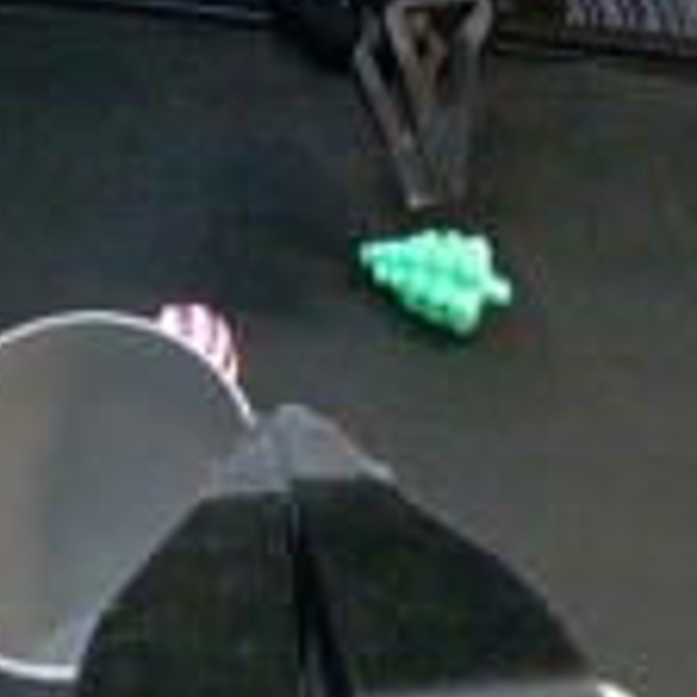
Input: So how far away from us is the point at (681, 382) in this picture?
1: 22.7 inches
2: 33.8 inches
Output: 1
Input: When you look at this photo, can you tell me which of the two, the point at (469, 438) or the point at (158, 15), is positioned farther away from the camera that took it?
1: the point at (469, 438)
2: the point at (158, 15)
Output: 2
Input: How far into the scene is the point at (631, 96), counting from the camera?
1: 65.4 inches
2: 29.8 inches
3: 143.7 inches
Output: 2
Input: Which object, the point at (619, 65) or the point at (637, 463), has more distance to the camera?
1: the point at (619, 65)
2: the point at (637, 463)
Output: 1
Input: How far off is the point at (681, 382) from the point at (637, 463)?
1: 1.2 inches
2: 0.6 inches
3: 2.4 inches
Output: 3
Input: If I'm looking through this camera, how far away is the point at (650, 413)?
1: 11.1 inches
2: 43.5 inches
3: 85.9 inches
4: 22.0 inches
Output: 4
